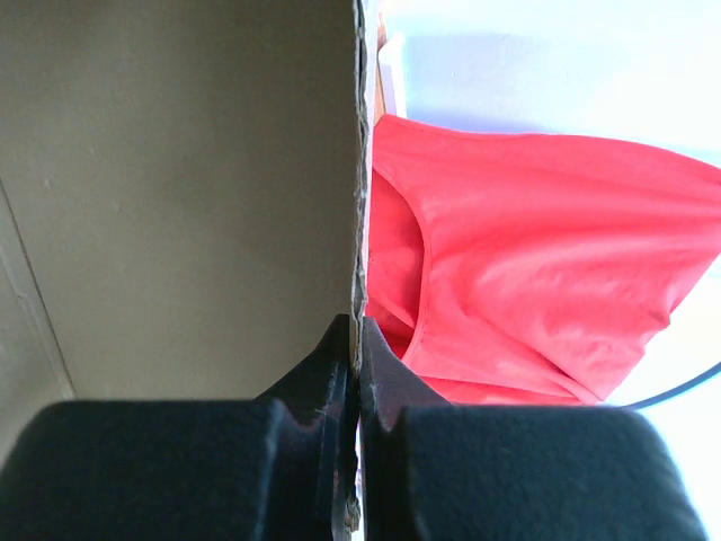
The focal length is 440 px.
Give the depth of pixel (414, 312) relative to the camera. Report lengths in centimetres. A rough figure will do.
55 cm
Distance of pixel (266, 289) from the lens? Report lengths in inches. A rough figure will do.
7 in
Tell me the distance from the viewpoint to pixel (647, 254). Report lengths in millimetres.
450 mm
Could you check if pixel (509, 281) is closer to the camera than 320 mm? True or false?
false
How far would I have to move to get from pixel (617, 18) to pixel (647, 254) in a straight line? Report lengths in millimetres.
276 mm
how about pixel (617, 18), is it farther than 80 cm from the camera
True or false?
false
